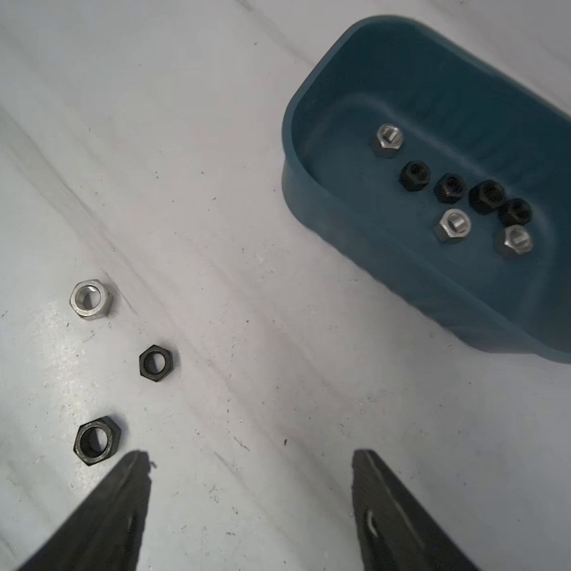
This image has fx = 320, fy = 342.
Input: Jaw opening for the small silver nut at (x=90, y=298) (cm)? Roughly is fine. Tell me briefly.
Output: Approximately 3 centimeters.
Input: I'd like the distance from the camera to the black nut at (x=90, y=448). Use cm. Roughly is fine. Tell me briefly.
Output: Close to 20 centimeters.
